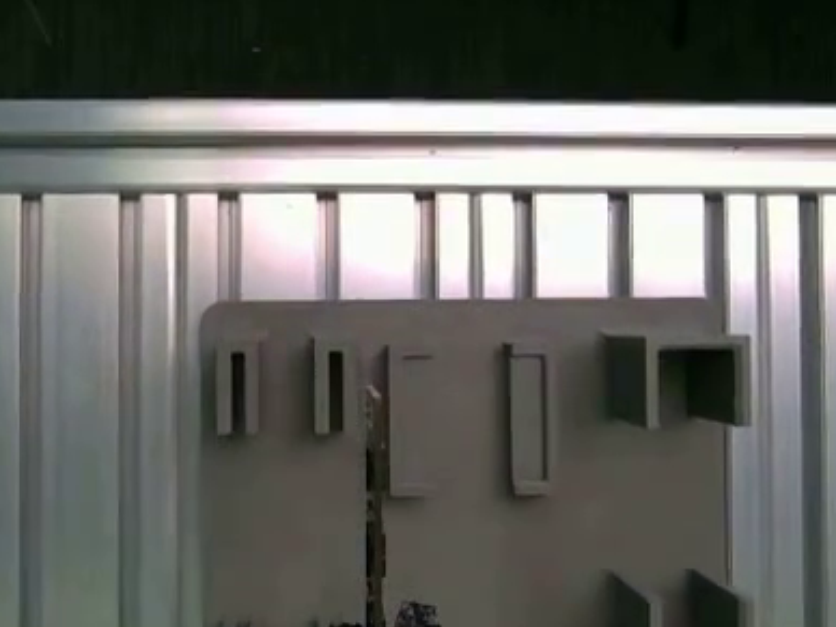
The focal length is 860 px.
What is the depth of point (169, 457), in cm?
34.0
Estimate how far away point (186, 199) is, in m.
0.344
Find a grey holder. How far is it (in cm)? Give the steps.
Pixel: (653, 378)
Endpoints: (606, 380), (748, 380)
Size in pixels = 748 - 606 = 142 px
Physical size ~ 5.0 cm
Depth = focal length * physical size / size in pixels = 860 * 5.0 / 142 = 30.3 cm
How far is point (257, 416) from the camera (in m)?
0.313
